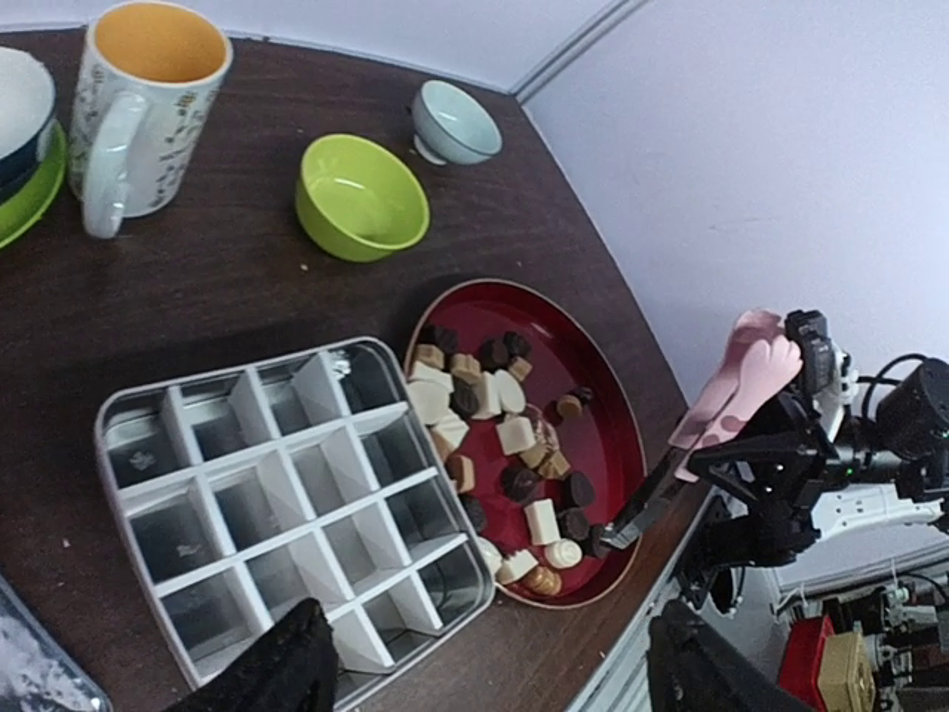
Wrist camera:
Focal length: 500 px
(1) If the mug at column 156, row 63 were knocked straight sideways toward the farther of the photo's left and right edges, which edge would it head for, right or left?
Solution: right
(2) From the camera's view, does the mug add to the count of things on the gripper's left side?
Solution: yes
